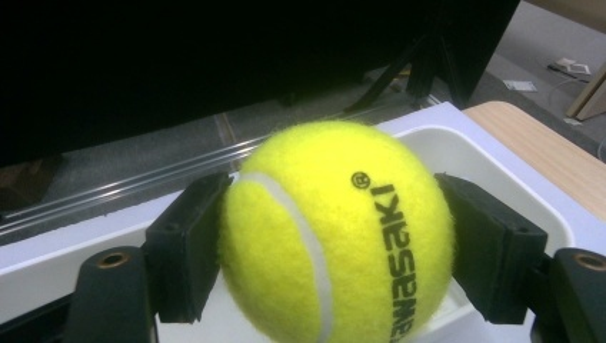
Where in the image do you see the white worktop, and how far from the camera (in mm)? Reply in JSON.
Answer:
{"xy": [65, 253], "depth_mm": 138}

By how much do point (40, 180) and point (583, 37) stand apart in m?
2.81

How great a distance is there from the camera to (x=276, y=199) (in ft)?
0.24

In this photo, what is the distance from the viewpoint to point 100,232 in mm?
262

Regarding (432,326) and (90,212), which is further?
(90,212)

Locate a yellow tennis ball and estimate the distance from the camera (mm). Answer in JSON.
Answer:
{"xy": [336, 229], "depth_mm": 68}

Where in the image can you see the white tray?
(493, 156)

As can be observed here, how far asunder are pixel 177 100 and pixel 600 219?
43.88 inches

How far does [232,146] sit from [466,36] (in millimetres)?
973

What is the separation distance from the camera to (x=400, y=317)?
73 mm

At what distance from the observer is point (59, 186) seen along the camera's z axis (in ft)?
3.77

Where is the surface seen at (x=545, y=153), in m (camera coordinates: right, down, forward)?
(0.268, -0.019, 0.340)

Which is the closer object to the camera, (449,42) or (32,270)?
(32,270)

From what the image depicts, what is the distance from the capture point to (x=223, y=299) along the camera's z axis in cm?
22.5

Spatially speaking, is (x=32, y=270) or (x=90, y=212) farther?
(x=90, y=212)

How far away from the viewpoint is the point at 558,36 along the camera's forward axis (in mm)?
1838

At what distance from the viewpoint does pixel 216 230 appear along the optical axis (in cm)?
8.3

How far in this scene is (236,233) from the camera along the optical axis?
7.8 centimetres

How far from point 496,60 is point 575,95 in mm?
406

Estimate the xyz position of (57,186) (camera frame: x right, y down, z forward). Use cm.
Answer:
(-91.1, 5.8, 114.8)
